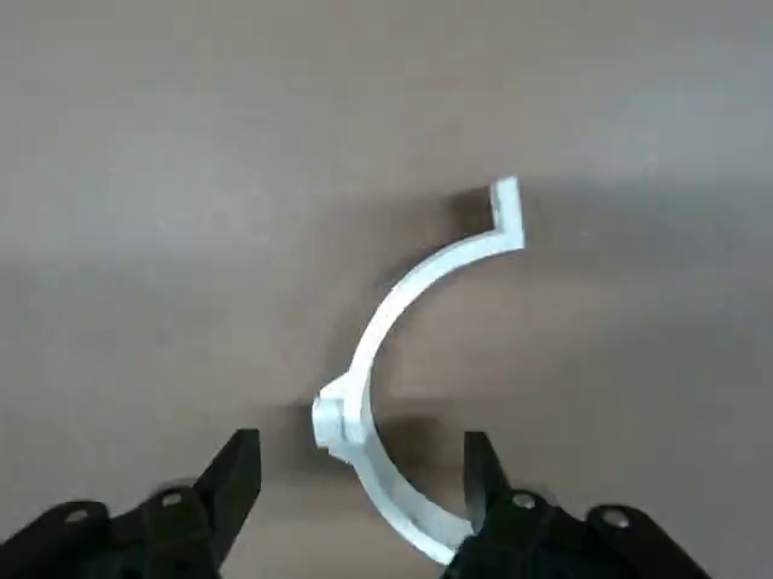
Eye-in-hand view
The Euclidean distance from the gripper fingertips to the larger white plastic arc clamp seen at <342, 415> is 0.013 meters.
